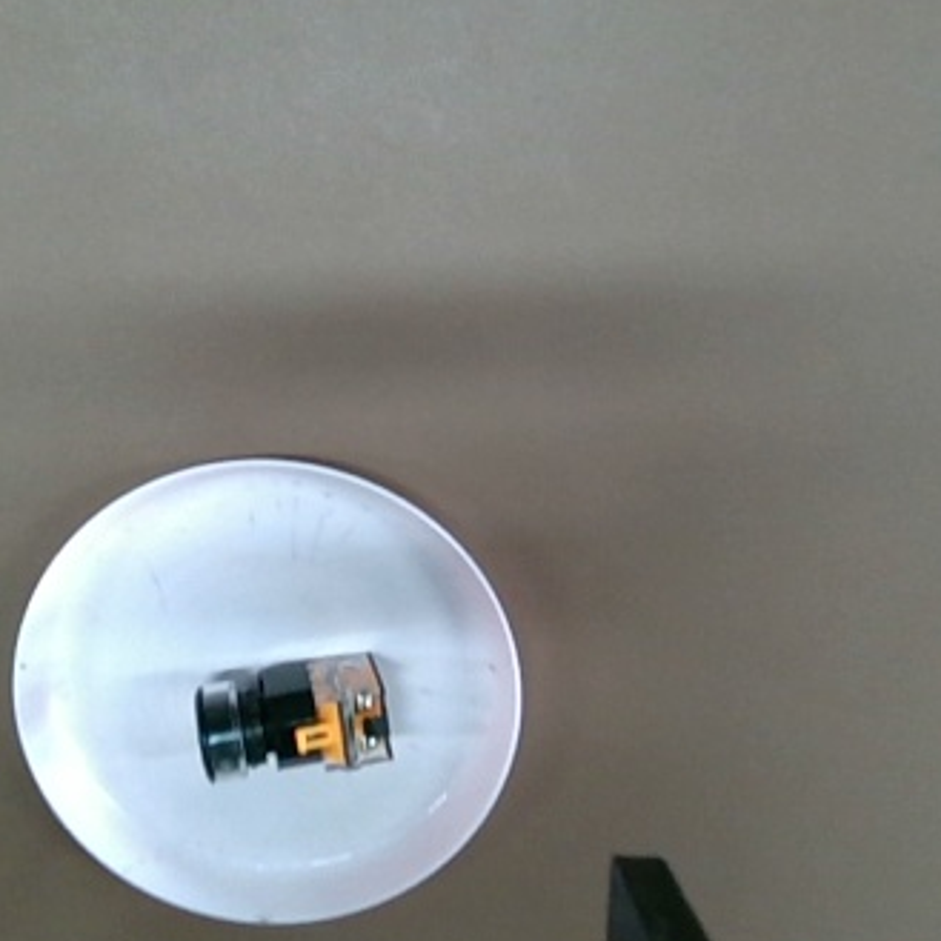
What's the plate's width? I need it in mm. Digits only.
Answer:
184
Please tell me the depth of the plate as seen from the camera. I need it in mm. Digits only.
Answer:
406
